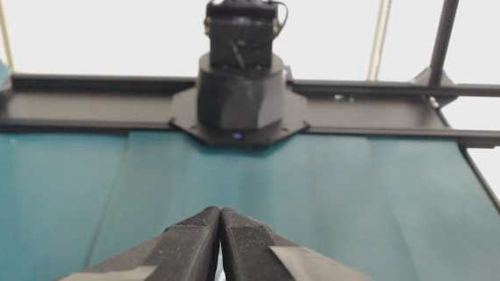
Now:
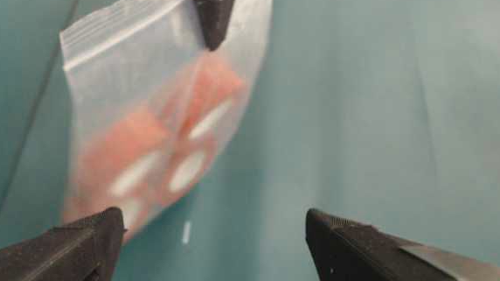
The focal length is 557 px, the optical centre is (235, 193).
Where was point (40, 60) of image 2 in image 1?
[79, 244]
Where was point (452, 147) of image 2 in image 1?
[434, 269]
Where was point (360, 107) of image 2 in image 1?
[348, 247]
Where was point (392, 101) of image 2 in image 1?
[375, 239]
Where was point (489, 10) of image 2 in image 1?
[447, 163]
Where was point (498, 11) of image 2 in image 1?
[455, 163]
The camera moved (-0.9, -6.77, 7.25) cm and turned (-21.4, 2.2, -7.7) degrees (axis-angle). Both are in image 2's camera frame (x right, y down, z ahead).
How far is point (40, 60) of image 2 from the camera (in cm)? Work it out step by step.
Same point in image 1: (79, 244)
Lens distortion: small
Corrected for the turn = (79, 244) rotated by (21.4, -2.2, 7.7) degrees = (57, 7)
Disparity in y = 7 - 60 = -53 px
Pixels from centre = 7 - 193 = -186 px
Depth = (focal length · move down - pixels from centre · move ahead) / disparity = (557 · (-6.77) - (-186) · 7.25) / (-53) = (-3770.89 - (-1348.5)) / (-53) = -2422.39 / (-53) = 45.7 cm
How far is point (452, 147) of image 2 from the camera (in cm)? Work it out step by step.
Same point in image 1: (434, 269)
Lens distortion: small
Corrected for the turn = (434, 269) rotated by (21.4, -2.2, 7.7) degrees = (414, 84)
Disparity in y = 84 - 147 = -63 px
Pixels from centre = 84 - 193 = -109 px
Depth = (focal length · move down - pixels from centre · move ahead) / disparity = (557 · (-6.77) - (-109) · 7.25) / (-63) = (-3770.89 - (-790.25)) / (-63) = -2980.64 / (-63) = 47.3 cm
